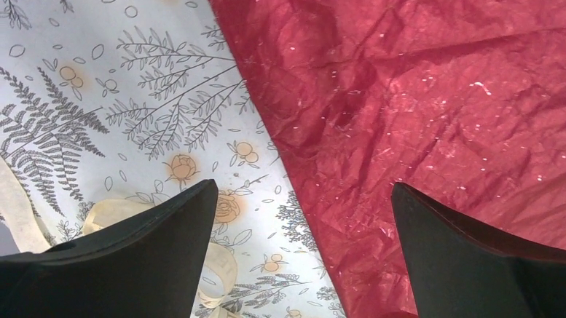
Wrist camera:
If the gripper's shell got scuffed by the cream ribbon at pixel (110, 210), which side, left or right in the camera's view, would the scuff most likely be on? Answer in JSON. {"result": "left"}
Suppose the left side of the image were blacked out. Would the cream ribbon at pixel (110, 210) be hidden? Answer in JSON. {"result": "yes"}
